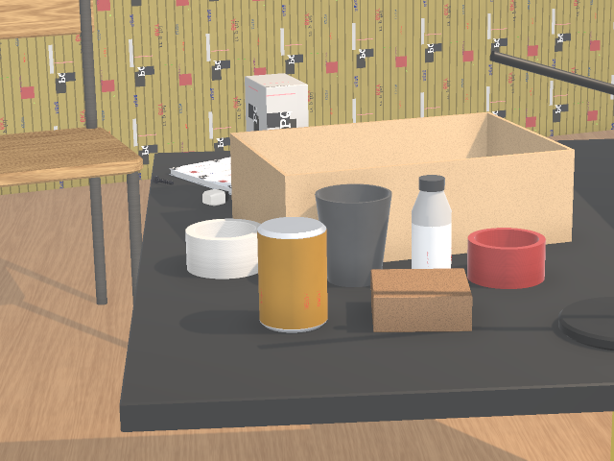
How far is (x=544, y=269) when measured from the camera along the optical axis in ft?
5.653

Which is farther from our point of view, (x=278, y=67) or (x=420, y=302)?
(x=278, y=67)

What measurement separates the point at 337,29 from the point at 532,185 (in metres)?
3.398

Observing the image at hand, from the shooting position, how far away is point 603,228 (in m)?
1.936

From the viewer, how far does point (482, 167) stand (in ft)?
5.949

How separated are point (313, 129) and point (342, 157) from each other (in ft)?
0.197

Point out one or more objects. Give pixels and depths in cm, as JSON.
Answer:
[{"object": "can", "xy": [293, 274], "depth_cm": 154.4}]

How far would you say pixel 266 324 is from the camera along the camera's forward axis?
157.5cm

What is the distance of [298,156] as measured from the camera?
2.010 metres

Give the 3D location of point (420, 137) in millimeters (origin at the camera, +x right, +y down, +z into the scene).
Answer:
(159, -130, 2058)

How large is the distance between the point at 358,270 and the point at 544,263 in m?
0.219

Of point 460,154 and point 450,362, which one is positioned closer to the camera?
point 450,362

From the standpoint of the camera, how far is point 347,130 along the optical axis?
6.633ft

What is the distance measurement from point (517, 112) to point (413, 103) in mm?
442

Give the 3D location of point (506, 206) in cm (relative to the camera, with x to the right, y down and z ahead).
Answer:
(24.9, -2.9, 183.8)

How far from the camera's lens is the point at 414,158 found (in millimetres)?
2063

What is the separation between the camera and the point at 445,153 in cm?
207.5

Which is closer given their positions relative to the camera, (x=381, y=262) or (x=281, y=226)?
(x=281, y=226)
